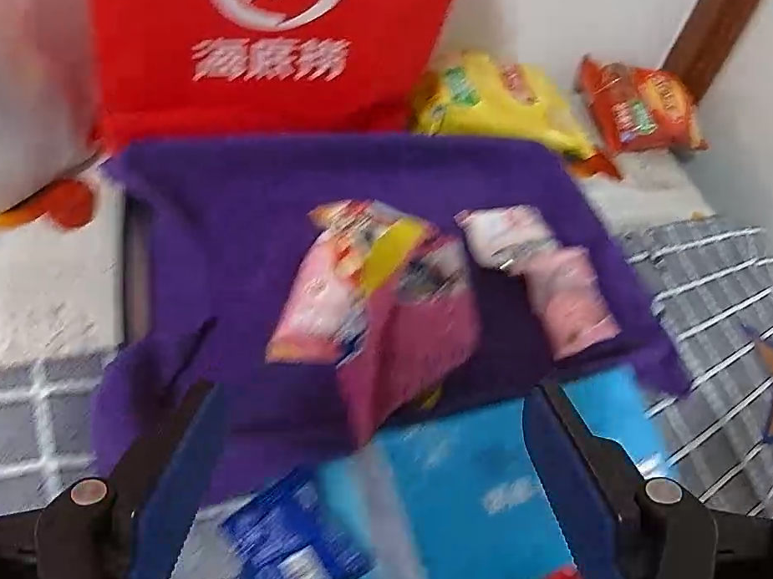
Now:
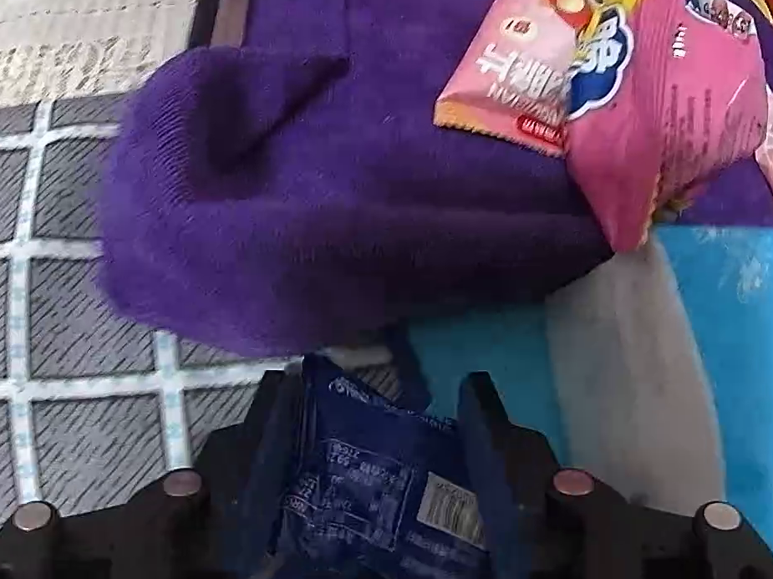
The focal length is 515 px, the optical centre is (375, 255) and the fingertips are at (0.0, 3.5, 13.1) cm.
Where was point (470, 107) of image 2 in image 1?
[290, 345]
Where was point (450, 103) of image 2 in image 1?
[277, 344]
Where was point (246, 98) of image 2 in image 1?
[159, 367]
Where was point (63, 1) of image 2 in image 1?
[18, 264]
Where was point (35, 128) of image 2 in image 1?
[36, 383]
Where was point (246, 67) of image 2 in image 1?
[155, 351]
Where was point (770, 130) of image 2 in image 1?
[547, 288]
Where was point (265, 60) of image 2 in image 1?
[165, 344]
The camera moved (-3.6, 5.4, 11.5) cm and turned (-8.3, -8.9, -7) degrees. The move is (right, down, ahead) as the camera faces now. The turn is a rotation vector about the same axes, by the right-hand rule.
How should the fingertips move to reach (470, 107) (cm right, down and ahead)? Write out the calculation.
Match in image 1: (290, 345)
Lens distortion: small
Without the rotation = (290, 345) rotated by (8.3, 8.9, 7) degrees = (366, 263)
Shift in y = 263 - 107 = 156 px
Pixels from centre = 263 - 255 = 8 px
Depth = (focal length * move down - pixels from centre * move ahead) / shift = (515 * 5.4 - 8 * 11.5) / 156 = (2781 - 92) / 156 = 2689 / 156 = 17.2 cm
Right of the camera ≈ 3.3 cm
Down from the camera ≈ -5.2 cm
Offset = (right, down, depth) - fingertips = (3.3, -5.2, 17.2) - (0.0, 3.5, 13.1) = (3.3, -8.7, 4.1) cm
Would closing now pinch that exact spot? no
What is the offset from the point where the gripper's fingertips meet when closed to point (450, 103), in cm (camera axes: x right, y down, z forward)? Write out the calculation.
Match in image 1: (277, 344)
Lens distortion: small
Without the rotation = (277, 344) rotated by (8.3, 8.9, 7) degrees = (354, 260)
Shift in y = 260 - 103 = 157 px
Pixels from centre = 260 - 255 = 5 px
Depth = (focal length * move down - pixels from centre * move ahead) / shift = (515 * 5.4 - 5 * 11.5) / 157 = (2781 - 57.5) / 157 = 2723.5 / 157 = 17.3 cm
Right of the camera ≈ 2.6 cm
Down from the camera ≈ -5.3 cm
Offset = (right, down, depth) - fingertips = (2.6, -5.3, 17.3) - (0.0, 3.5, 13.1) = (2.6, -8.8, 4.2) cm
Would closing now pinch that exact spot? no
